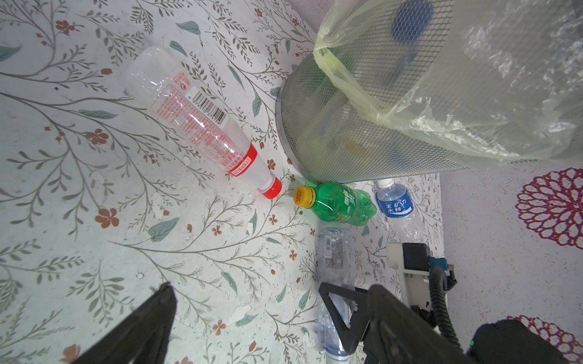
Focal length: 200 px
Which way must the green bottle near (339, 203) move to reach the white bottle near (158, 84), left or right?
Left

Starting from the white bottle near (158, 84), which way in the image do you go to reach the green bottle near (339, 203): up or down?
Down

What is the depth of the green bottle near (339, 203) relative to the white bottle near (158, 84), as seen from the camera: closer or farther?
Farther

